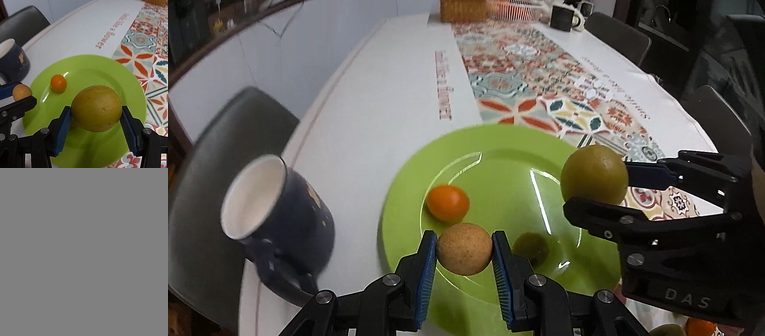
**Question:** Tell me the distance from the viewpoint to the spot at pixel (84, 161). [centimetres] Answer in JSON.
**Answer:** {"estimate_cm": 13.9}

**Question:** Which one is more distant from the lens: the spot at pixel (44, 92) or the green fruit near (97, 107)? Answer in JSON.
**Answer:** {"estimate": "spot at pixel (44, 92)"}

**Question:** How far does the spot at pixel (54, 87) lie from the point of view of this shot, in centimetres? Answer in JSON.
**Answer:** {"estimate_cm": 20.9}

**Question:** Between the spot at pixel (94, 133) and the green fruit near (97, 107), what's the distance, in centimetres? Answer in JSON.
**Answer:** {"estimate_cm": 9.1}

